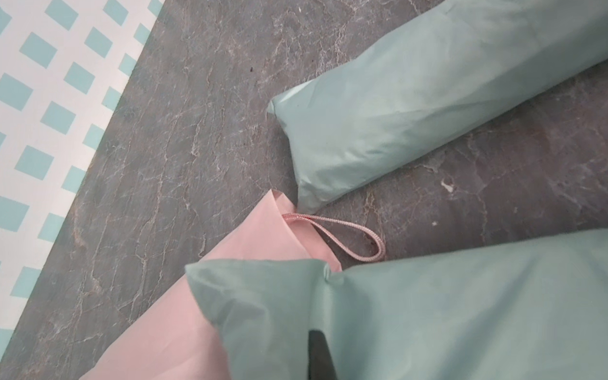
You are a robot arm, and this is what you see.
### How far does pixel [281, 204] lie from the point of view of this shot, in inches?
~7.6 in

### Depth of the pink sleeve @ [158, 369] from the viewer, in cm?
~16.4 cm

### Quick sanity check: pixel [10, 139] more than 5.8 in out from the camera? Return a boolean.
True

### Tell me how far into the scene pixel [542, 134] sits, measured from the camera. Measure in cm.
~15.9 cm

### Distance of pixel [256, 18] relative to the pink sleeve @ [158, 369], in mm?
~309 mm

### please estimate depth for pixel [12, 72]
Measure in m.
~0.366 m

